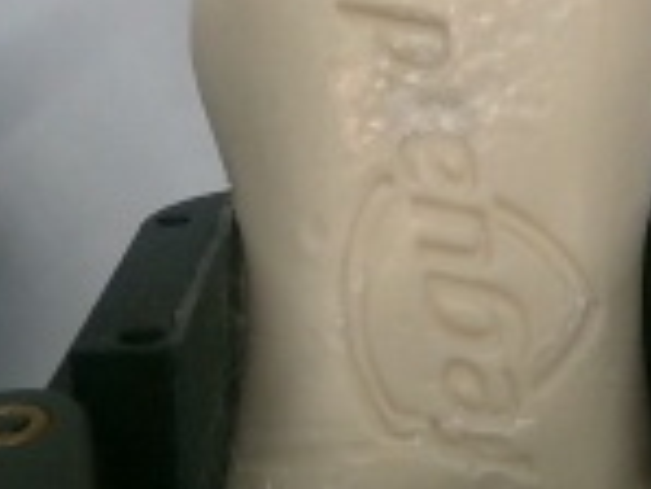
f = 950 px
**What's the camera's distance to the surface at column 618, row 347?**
9.0 centimetres

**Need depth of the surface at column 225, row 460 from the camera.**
9.1 centimetres

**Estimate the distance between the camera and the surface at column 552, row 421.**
8.6 centimetres

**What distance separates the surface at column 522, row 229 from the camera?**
8.9 centimetres

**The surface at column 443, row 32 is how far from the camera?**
9.0 centimetres

